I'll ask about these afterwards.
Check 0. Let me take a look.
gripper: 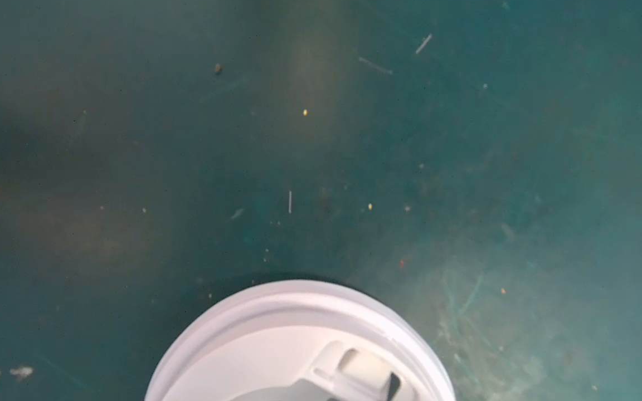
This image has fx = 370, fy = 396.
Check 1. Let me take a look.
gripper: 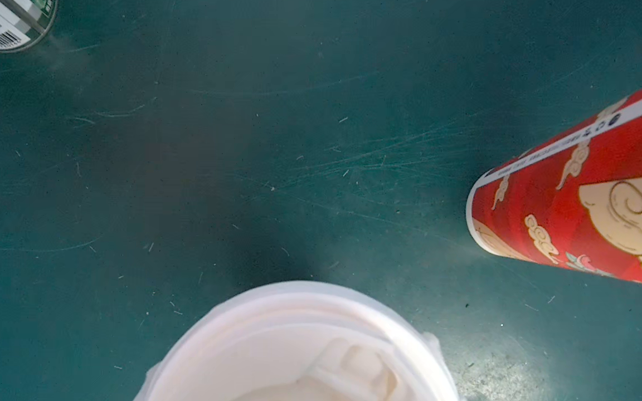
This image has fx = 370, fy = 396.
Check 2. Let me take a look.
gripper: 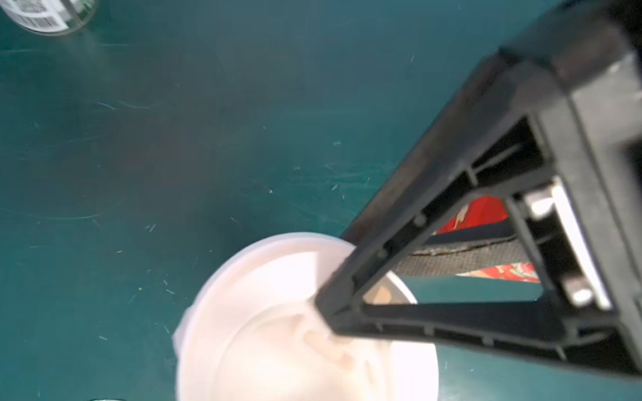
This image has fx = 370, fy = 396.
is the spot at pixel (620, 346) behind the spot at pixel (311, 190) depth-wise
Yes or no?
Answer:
No
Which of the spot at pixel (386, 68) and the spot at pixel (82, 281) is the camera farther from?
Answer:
The spot at pixel (386, 68) is the farther one.
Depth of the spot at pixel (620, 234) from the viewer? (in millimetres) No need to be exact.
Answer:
Approximately 72 mm.
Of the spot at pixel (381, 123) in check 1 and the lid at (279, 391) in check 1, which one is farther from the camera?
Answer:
It's the spot at pixel (381, 123) in check 1.
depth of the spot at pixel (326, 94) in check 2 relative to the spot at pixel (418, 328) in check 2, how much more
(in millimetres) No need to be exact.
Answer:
Roughly 215 mm.
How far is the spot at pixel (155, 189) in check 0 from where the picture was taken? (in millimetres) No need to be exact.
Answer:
I'd estimate 110 mm.
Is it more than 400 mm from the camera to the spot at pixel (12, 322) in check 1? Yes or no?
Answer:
No
